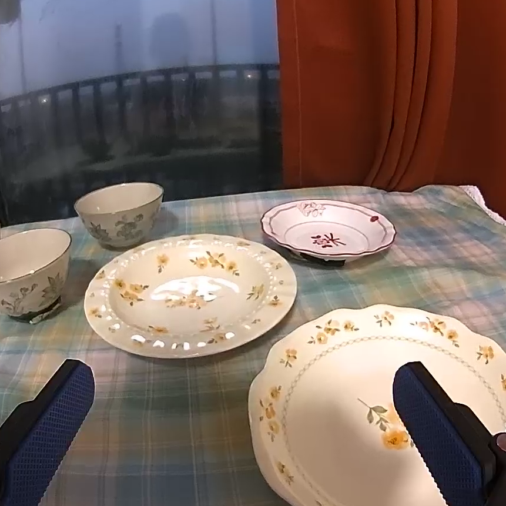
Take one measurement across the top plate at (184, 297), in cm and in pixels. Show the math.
Actual span ~ 19.8 cm
Edge pixels: (84, 310), (295, 281)
Span in the image = sqrt((295 - 84)**2 + (310 - 281)**2) = 213 px
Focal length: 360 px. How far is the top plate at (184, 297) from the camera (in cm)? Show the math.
Depth = focal length * actual span / span in the image = 360 * 19.8 / 213 = 33.5 cm
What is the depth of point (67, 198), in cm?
76.1
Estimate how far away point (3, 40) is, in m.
0.56
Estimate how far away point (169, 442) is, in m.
0.22
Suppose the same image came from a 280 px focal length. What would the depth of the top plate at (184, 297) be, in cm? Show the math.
Depth = focal length * actual span / span in the image = 280 * 19.8 / 213 = 26.0 cm
